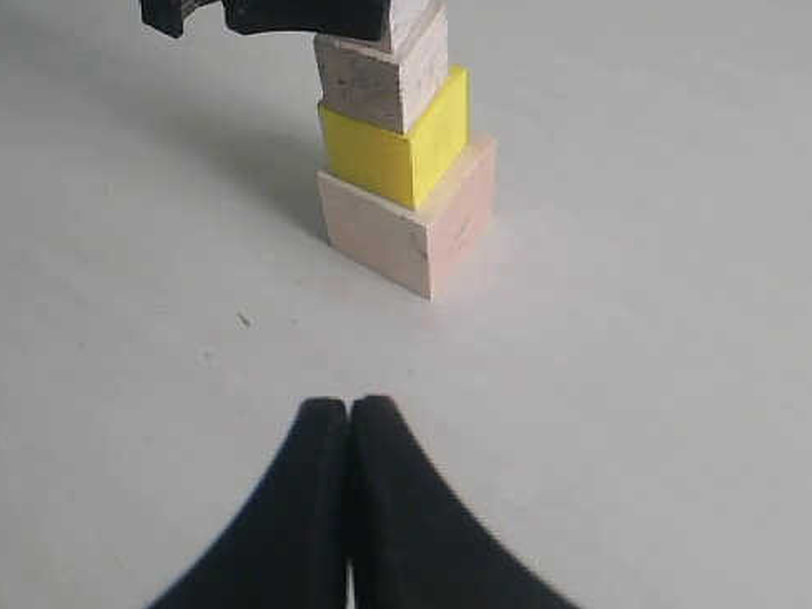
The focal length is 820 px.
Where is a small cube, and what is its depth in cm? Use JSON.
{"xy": [413, 247], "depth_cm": 48.5}
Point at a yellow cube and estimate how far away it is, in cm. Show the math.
Position in the image: (398, 167)
Edge pixels: (328, 168), (466, 129)
Size in pixels = √((466 - 328)² + (168 - 129)²) = 143 px
True size ≈ 8.3 cm
Depth = focal length × true size / size in pixels = 820 × 8.3 / 143 = 47.6 cm
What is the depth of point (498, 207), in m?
0.558
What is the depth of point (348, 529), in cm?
10.0
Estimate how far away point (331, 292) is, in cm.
53.5
